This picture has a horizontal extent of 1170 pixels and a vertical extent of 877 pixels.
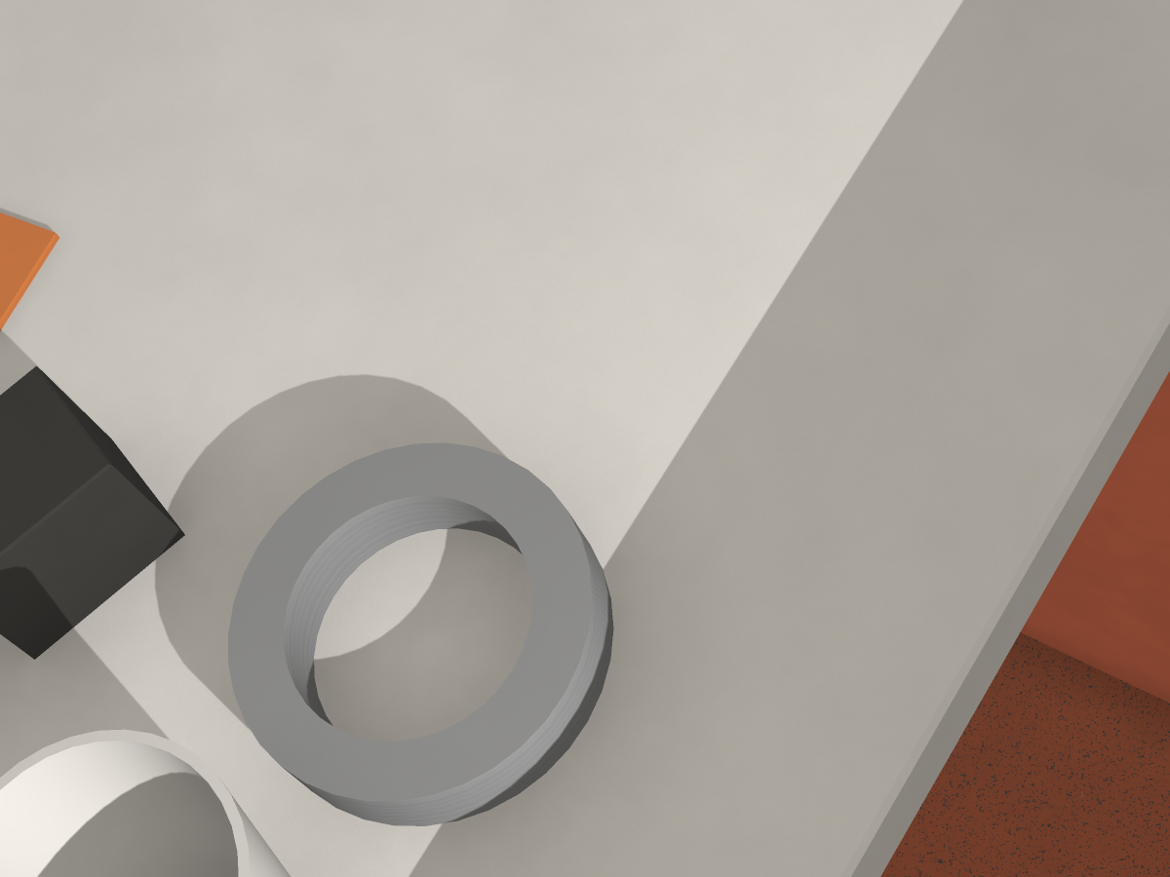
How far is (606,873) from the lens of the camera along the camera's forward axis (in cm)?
61.9

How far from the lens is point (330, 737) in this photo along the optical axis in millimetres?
634

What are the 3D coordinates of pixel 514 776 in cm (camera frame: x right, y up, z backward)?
(-2.0, -9.5, -62.7)

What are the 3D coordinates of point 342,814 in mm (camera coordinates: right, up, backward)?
(-70, -109, -649)

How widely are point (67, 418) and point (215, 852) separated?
0.458 feet

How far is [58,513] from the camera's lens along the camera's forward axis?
0.66 m

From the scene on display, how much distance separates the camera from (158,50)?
2.627ft

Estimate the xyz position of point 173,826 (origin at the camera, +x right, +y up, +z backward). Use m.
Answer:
(-0.114, -0.107, -0.617)

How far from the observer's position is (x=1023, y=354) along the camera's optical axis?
655mm

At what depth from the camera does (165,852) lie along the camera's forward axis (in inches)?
24.69

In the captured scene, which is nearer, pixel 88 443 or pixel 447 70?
pixel 88 443

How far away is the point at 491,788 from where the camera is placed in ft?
2.06

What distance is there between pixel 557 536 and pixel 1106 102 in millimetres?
217

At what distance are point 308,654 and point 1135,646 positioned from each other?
0.86 meters

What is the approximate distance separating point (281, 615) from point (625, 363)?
131mm

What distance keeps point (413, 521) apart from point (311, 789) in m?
0.09

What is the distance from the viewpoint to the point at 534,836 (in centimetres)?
63.0

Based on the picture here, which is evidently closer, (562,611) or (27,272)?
(562,611)

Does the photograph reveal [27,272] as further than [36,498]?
Yes

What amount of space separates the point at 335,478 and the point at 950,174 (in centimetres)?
21.0

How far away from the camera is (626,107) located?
2.407 feet
